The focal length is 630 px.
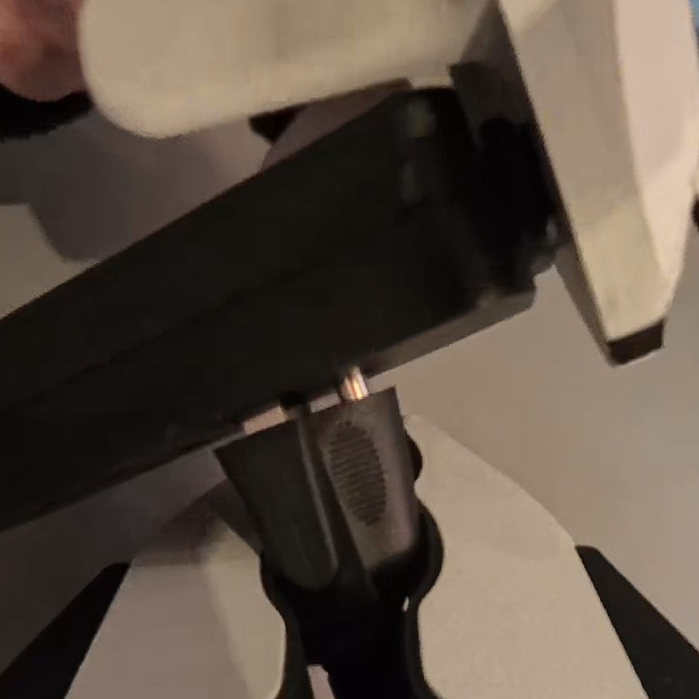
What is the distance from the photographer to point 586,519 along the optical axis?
0.677ft

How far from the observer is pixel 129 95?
8.0 centimetres

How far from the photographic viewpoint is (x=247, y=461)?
0.262ft

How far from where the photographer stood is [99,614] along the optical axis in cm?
8.0

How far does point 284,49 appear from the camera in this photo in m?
0.074

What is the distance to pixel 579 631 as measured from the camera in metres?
0.076

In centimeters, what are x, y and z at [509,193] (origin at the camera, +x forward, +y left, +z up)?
(7.4, -1.7, 1.5)

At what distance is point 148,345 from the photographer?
7.8cm

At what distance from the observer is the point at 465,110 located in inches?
2.98

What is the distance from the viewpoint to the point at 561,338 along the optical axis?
245 millimetres
